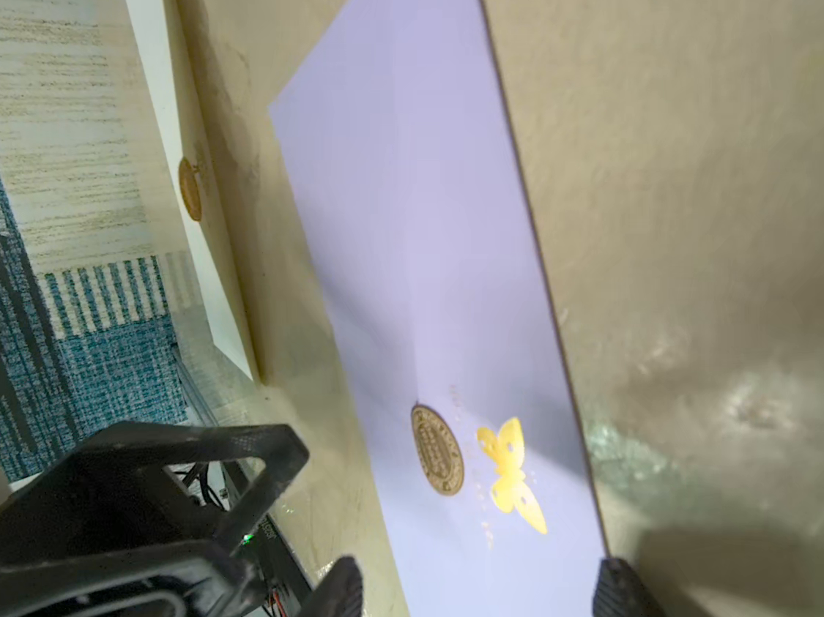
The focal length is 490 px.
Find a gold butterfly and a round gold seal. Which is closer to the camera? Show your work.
Gold butterfly: at (504, 444), depth ~ 11.9 cm
Round gold seal: at (440, 457), depth ~ 14.5 cm
Depths: 11.9 < 14.5
Closer to the camera: gold butterfly
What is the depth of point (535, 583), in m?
0.123
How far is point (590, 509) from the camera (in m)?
0.101
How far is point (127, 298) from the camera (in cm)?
56.4
